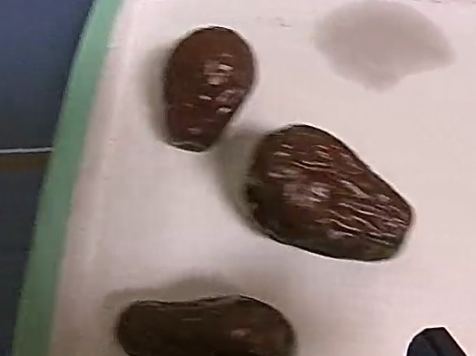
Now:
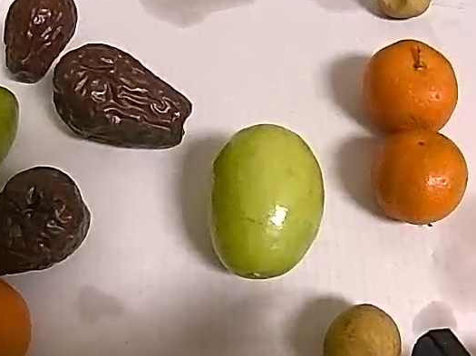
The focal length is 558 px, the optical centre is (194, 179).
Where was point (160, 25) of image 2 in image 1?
[348, 87]
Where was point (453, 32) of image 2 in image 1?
out of view
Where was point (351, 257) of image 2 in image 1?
out of view
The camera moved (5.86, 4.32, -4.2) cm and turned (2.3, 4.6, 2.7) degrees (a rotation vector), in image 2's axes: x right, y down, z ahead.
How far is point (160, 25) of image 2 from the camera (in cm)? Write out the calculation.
Same point in image 1: (348, 87)
Lens distortion: too large to triangulate
Estimated depth ≈ 25.9 cm
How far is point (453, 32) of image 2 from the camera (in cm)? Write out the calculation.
Same point in image 1: out of view, so can't triangulate
Estimated depth ≈ 24.4 cm
